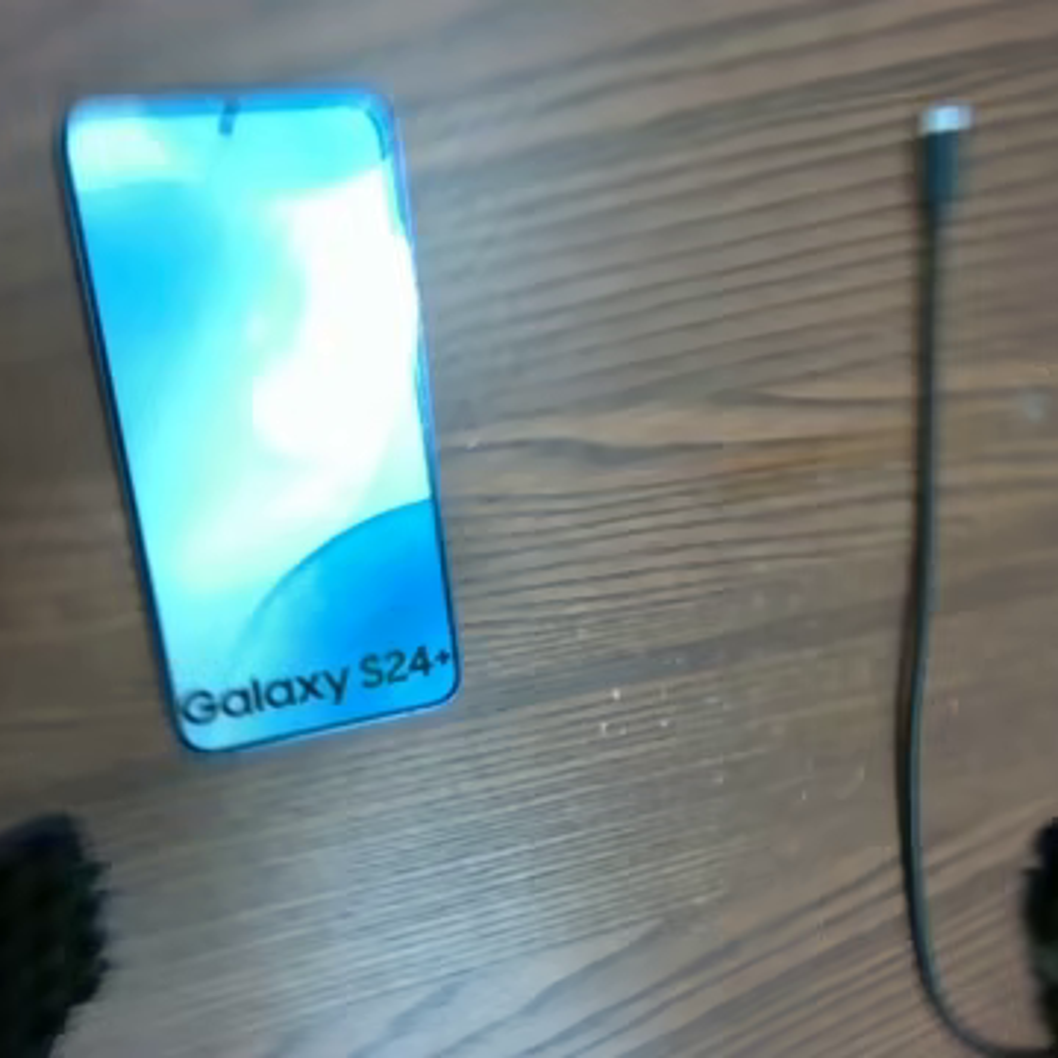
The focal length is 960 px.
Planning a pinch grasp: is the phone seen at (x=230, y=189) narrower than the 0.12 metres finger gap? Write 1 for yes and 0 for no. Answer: 1
